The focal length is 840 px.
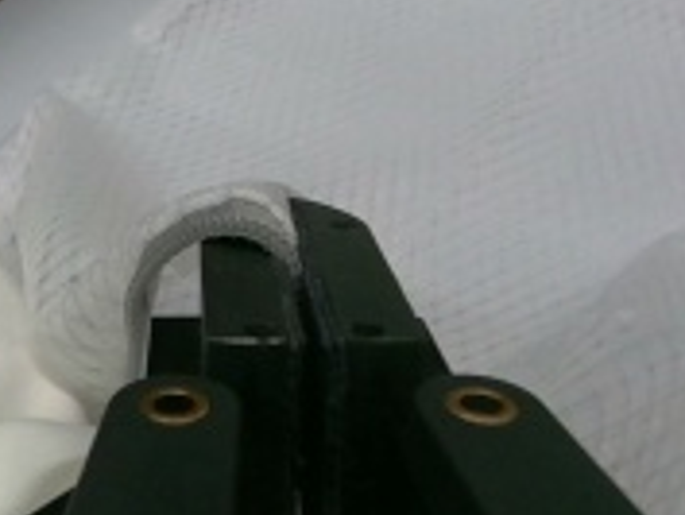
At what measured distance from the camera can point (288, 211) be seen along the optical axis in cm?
10.7

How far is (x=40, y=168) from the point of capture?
9.56 inches

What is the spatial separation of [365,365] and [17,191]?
192 mm

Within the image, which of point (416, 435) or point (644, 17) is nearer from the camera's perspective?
point (416, 435)

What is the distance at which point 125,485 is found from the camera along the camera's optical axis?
0.060m

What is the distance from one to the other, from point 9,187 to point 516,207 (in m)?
0.149

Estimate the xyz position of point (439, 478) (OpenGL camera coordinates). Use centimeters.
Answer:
(0.7, -1.7, -6.7)

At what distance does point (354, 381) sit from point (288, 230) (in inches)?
1.08

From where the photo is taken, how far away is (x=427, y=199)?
0.250m

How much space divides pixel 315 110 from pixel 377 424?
20.6cm

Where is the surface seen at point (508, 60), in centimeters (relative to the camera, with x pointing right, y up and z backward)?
(5.5, 6.7, -29.5)

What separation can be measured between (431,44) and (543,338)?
0.413 ft

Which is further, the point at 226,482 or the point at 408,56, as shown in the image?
the point at 408,56

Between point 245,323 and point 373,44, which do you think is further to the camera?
point 373,44

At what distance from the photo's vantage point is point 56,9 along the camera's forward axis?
1.037 feet

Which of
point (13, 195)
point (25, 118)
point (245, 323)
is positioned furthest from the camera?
point (25, 118)

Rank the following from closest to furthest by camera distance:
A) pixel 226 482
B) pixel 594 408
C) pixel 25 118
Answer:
1. pixel 226 482
2. pixel 594 408
3. pixel 25 118

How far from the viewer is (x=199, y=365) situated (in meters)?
0.085

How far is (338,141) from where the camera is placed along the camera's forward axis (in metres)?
0.266

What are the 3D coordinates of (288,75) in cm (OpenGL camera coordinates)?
(-1.9, 6.3, -28.8)

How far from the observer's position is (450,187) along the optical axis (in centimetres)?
25.3

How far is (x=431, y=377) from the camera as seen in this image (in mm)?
81

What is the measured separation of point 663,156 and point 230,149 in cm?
12.8
